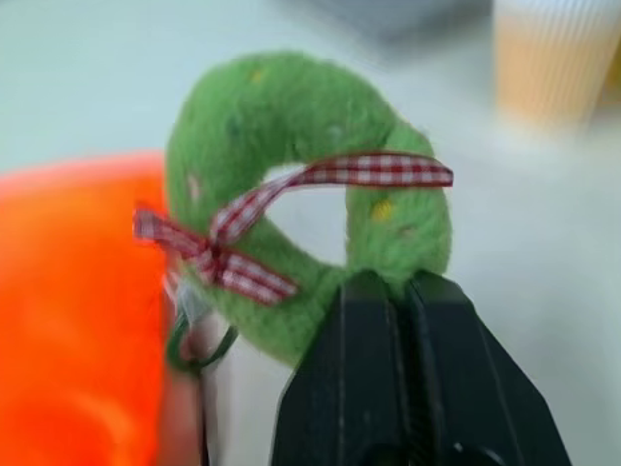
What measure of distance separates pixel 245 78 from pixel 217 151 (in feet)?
0.052

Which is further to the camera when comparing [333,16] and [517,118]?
[333,16]

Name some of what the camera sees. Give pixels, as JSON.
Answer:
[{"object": "tag", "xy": [306, 196]}]

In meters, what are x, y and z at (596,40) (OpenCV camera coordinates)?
(0.146, -0.098, 0.263)

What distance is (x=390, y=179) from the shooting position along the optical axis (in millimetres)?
100

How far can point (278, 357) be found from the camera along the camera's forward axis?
10.1 cm

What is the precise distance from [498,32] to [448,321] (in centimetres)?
25.2

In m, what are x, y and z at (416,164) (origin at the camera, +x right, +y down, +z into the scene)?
(0.020, -0.013, 0.101)

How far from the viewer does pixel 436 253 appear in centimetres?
9.8

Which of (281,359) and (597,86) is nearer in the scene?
(281,359)

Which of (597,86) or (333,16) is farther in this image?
(333,16)

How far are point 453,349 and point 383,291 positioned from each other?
19 millimetres

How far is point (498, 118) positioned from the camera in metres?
0.314

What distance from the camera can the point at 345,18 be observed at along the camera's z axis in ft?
1.424

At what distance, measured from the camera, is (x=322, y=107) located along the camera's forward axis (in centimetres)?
10.7

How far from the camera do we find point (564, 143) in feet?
0.943

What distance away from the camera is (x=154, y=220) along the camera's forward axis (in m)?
0.101

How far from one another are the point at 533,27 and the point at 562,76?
0.034m
